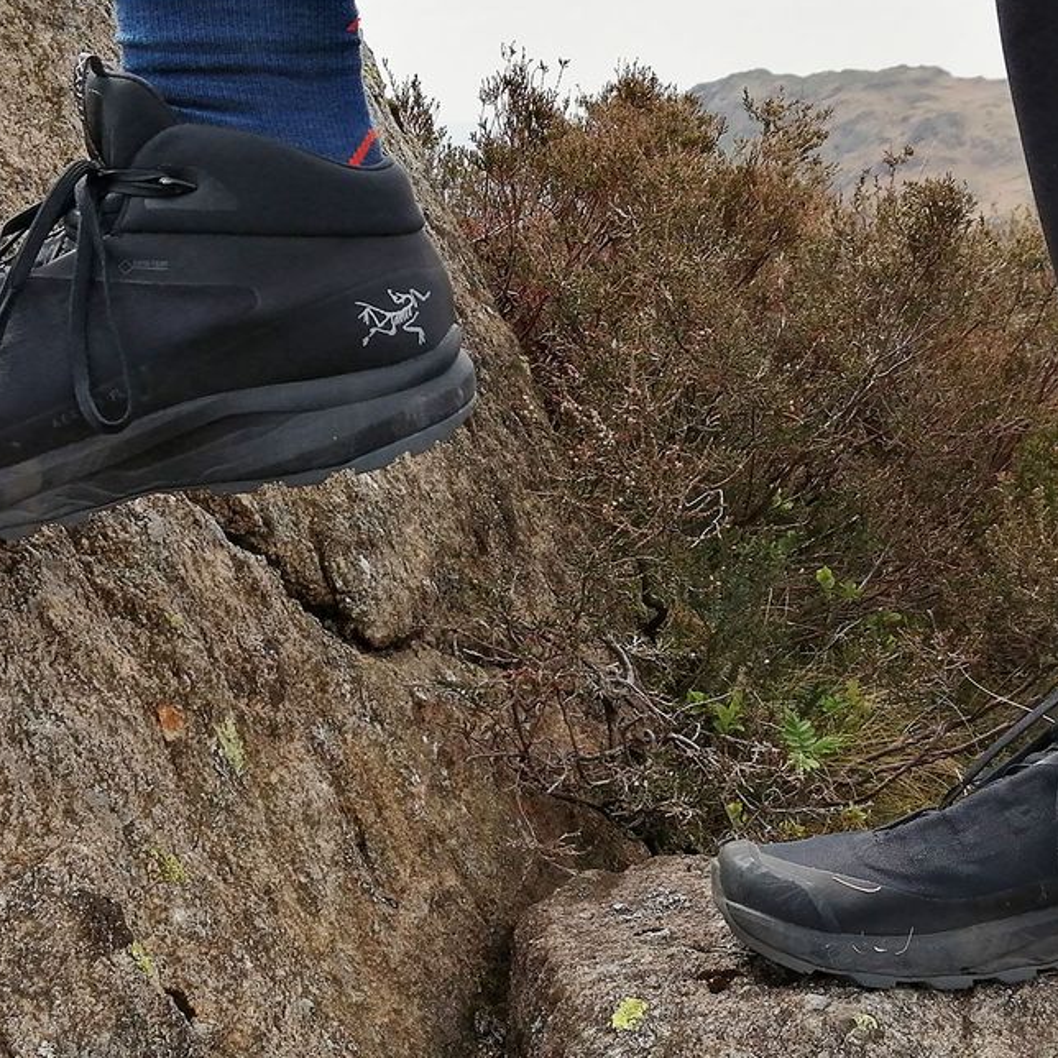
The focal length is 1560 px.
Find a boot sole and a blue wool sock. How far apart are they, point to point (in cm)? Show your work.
Boot sole: at (130, 457), depth ≈ 57.7 cm
Blue wool sock: at (257, 63), depth ≈ 57.0 cm
Offset in the image plane ≈ 15.2 cm
Depth offset = 57.7 - 57.0 = 0.7 cm
Total distance = √(offset in the image plane² + depth offset²) = √(15.2² + 0.7²) = 15.2 cm
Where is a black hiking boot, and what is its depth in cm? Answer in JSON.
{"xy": [102, 347], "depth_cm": 56.9}
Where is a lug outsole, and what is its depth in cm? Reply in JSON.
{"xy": [115, 498], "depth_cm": 58.2}
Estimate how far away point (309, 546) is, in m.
0.806
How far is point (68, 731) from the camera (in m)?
0.618
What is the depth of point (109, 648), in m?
0.653
